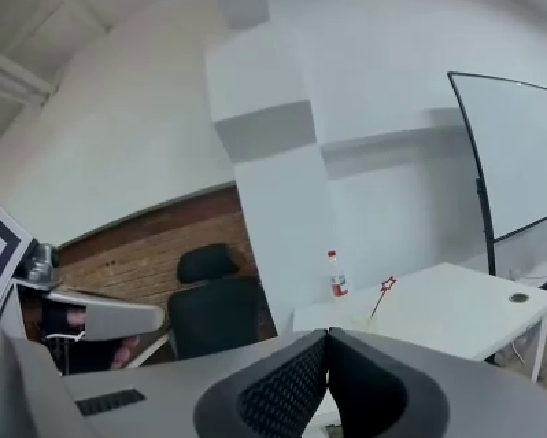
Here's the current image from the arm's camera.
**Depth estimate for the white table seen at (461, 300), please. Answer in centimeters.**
44.3 cm.

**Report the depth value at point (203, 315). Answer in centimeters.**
96.3 cm.

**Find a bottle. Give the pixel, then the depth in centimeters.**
(333, 275), 77.2 cm

